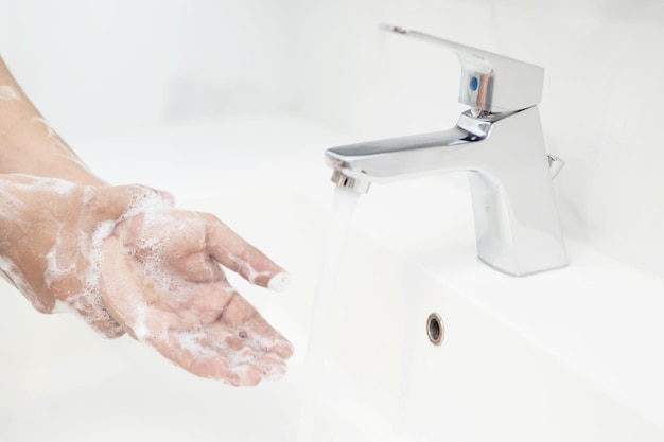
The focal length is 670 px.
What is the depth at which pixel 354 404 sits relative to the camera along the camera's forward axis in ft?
2.38

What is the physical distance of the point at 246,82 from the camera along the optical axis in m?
1.14

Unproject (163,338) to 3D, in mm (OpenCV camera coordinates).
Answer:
(-145, 102, 583)

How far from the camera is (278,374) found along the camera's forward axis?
582mm

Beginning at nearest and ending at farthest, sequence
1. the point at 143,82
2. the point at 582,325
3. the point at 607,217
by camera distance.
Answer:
the point at 582,325, the point at 607,217, the point at 143,82

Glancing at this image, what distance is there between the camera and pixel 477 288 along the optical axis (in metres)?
0.61

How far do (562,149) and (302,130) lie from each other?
20.0 inches

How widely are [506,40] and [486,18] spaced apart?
40mm

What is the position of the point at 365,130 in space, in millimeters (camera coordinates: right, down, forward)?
(50, -136, 1018)

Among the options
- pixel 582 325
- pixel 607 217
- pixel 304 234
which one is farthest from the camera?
pixel 304 234

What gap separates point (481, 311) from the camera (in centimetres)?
58

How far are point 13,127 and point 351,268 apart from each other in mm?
399

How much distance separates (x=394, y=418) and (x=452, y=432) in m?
0.09

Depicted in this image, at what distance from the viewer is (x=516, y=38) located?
2.37 feet

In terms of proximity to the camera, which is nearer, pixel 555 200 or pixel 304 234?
pixel 555 200

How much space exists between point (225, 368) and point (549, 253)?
0.32m

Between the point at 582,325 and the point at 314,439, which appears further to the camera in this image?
the point at 314,439

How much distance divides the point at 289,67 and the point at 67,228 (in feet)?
2.07

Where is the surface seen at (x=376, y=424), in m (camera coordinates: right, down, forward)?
(0.05, 0.21, 0.69)

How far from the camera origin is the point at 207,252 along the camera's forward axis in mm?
638

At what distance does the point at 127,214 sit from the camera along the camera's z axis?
2.15ft

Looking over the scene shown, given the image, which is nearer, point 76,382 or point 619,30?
point 619,30

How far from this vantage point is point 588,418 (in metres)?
0.49
